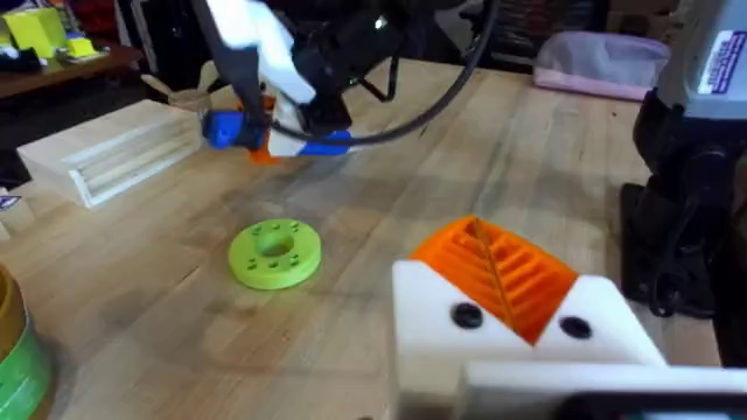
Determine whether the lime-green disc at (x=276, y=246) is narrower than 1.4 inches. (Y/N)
N
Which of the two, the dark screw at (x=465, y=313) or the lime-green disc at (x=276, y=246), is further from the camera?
the lime-green disc
